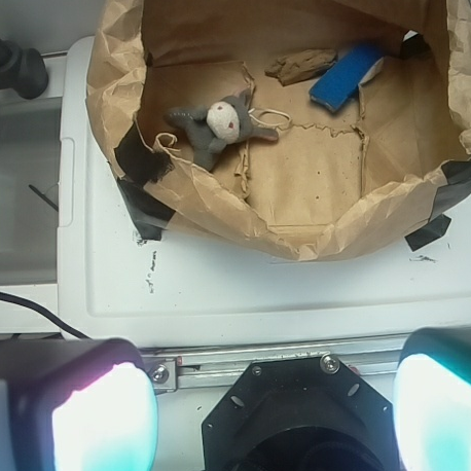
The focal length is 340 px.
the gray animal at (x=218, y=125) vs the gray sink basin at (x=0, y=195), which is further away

the gray sink basin

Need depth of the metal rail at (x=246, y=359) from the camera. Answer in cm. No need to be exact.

28 centimeters

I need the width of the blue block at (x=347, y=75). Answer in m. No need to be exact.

0.03 meters

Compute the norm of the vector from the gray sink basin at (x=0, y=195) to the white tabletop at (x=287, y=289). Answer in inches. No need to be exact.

12 inches

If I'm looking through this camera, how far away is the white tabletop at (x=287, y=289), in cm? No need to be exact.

29 centimeters

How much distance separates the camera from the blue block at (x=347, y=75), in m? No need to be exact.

0.28 meters

